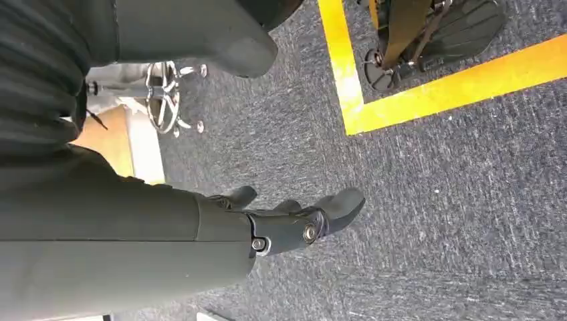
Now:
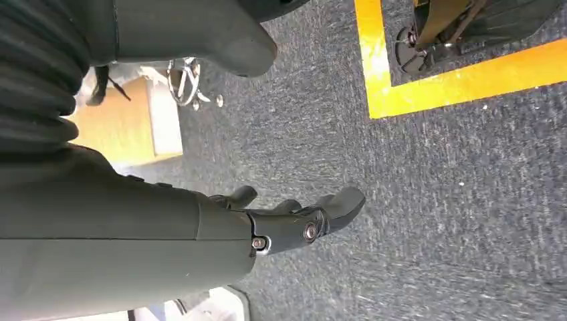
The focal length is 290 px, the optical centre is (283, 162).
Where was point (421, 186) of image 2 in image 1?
[400, 197]
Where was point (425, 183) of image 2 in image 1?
[403, 193]
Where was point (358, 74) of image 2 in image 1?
[332, 94]
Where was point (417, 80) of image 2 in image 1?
[387, 97]
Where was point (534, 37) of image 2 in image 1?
[484, 54]
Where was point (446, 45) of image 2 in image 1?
[410, 64]
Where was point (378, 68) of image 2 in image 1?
[350, 87]
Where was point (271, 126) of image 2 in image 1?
[252, 149]
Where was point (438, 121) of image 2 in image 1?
[409, 133]
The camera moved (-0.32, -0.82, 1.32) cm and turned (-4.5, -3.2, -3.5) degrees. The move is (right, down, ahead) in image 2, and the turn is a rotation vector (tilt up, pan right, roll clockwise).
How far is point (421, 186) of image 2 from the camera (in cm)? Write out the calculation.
Match in image 1: (400, 197)
Lens distortion: small
Corrected for the turn = (400, 197) rotated by (4.5, 3.2, 3.5) degrees = (417, 182)
Parallax in x = 417 - 421 = -4 px, too small to triangulate
Estimated depth ≈ 58.7 cm
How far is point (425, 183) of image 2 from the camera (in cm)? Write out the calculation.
Match in image 1: (403, 193)
Lens distortion: small
Corrected for the turn = (403, 193) rotated by (4.5, 3.2, 3.5) degrees = (420, 178)
Parallax in x = 420 - 425 = -5 px, too small to triangulate
Estimated depth ≈ 58.0 cm
